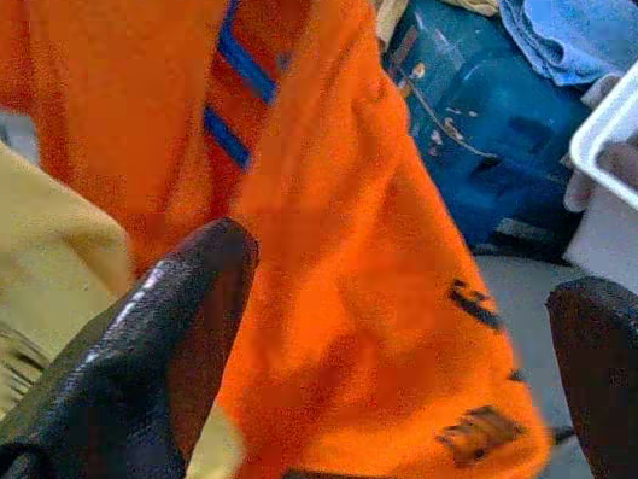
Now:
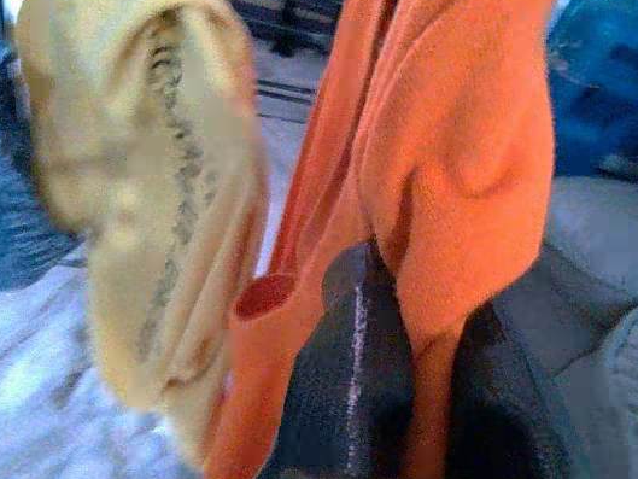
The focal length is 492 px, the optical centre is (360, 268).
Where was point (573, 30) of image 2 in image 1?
[466, 97]
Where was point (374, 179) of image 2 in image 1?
moved
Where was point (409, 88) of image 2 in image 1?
moved
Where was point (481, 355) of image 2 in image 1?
on the gripper
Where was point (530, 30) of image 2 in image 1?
moved
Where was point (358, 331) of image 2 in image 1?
moved
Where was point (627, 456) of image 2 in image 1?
out of view
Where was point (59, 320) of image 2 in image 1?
out of view
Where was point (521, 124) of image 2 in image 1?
moved
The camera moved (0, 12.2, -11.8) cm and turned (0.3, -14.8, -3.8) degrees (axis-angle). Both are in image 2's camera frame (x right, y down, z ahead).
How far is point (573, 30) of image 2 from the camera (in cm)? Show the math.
In image 1: (466, 97)
Lens distortion: small
Without the rotation = (466, 97) rotated by (-0.3, 14.8, 3.8) degrees = (623, 96)
Shift in y = 96 - 30 = 66 px
Pixels from centre = 96 - 268 = -172 px
Depth = (focal length * move down - pixels from centre * move ahead) / shift = (492 * 12.2 - (-172) * (-11.8)) / 66 = (6002.4 - 2029.6) / 66 = 3972.8 / 66 = 60.2 cm
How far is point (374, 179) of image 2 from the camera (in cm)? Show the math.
In image 1: it moved, so can't triangulate
Estimated depth ~ 6.8 cm
